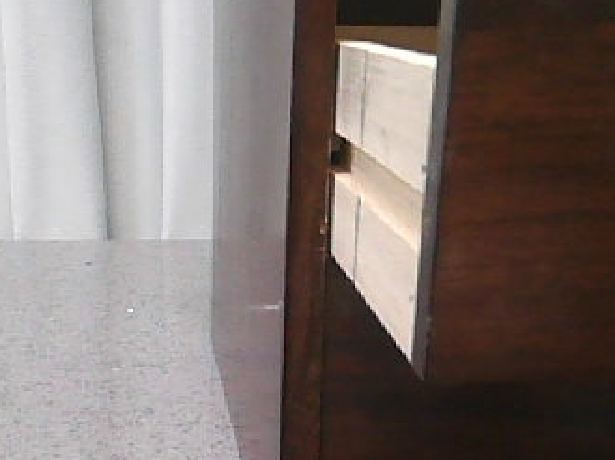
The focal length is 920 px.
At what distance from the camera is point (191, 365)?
511mm

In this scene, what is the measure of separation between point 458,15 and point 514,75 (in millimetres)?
15

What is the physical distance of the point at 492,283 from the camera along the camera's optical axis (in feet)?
0.585

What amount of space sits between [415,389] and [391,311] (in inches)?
3.65

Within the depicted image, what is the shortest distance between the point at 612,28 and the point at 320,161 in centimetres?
11.5

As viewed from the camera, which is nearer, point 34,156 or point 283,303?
point 283,303

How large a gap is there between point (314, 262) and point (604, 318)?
11.1cm

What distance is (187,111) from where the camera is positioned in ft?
2.597

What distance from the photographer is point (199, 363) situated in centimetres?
51.4

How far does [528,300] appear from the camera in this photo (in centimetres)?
18.1

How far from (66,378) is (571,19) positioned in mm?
381

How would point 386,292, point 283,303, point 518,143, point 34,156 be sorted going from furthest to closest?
point 34,156
point 283,303
point 386,292
point 518,143

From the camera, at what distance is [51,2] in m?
0.756

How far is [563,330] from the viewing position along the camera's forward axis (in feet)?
0.602

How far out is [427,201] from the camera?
17.8 cm

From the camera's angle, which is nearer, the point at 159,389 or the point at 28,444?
the point at 28,444

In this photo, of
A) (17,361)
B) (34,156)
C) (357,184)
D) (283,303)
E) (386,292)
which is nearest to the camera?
(386,292)

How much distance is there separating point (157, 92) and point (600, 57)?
66.2 centimetres

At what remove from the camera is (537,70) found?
0.170 meters

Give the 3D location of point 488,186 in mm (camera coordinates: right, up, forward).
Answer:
(33, 8, 173)

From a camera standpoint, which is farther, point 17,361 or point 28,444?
point 17,361

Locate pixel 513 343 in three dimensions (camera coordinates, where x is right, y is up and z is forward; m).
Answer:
(0.040, -0.022, 0.182)

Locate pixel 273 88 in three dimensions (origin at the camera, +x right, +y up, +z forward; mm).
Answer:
(-11, 45, 298)
